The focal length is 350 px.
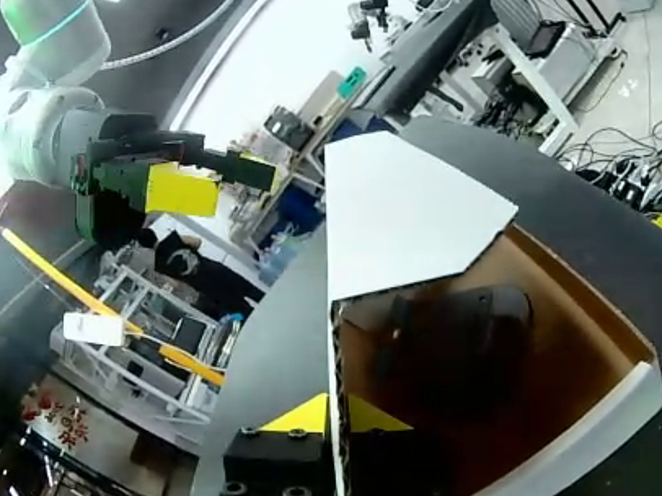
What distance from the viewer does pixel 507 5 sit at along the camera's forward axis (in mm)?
1293

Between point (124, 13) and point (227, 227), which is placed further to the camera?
point (227, 227)

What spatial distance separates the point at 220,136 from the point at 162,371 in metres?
3.393

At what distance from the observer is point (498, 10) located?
1.316 m

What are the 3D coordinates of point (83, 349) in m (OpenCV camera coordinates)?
(-2.252, 0.875, 2.438)

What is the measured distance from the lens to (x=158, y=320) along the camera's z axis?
3496 mm

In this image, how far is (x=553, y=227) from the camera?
0.176 m

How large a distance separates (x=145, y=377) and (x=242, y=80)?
3906 mm

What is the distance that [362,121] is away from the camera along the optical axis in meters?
4.395

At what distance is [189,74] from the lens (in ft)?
13.225

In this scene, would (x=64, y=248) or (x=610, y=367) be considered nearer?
(x=610, y=367)

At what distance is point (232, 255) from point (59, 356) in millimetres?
2803

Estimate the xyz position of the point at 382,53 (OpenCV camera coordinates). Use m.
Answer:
(0.665, -2.620, 4.053)

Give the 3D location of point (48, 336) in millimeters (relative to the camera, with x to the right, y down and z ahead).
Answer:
(-3035, 875, 2668)

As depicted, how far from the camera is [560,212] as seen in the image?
6.97 inches

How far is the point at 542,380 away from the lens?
12.7 centimetres

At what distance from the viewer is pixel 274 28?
13.021ft

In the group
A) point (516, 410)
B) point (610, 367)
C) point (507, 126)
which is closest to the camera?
point (610, 367)

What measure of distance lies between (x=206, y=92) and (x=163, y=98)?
2.040 feet

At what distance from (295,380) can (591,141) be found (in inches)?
59.24

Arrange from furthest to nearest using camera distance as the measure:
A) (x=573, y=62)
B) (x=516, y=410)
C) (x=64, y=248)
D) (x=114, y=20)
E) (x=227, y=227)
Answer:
(x=227, y=227)
(x=64, y=248)
(x=114, y=20)
(x=573, y=62)
(x=516, y=410)

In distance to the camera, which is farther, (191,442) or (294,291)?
(191,442)

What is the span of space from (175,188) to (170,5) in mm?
4529
